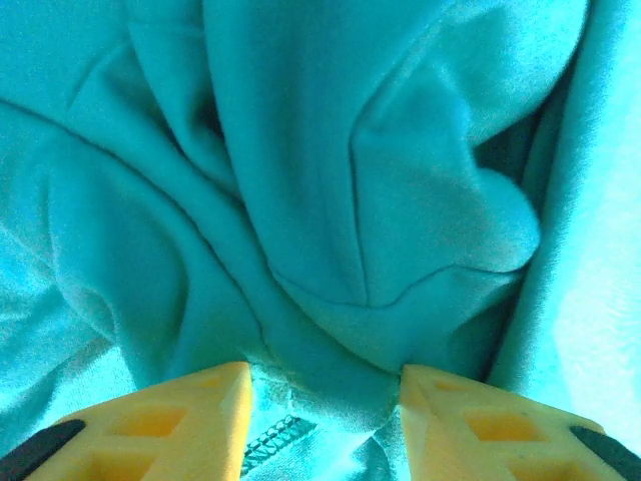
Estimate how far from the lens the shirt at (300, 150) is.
It's roughly 0.063 m from the lens.
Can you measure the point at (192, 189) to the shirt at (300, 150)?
Looks like 0.023 m.
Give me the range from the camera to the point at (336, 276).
Approximately 0.070 m.
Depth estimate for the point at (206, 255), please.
It's roughly 0.076 m from the lens.
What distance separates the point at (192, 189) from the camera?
0.072 m or so.
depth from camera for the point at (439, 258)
Depth: 0.070 m.
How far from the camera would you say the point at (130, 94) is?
I'd say 0.068 m.
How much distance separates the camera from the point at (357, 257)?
0.068 m, roughly.
